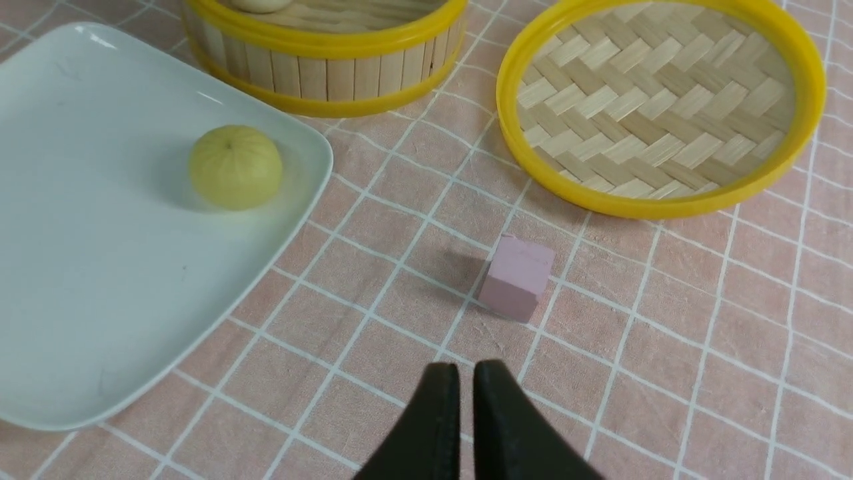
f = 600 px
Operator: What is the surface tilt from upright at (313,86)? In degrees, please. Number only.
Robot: 1
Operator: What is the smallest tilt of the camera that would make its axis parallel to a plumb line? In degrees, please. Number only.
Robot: 36
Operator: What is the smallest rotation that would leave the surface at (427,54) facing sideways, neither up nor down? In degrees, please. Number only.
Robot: 2
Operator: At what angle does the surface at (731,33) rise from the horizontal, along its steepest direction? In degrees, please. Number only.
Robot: 45
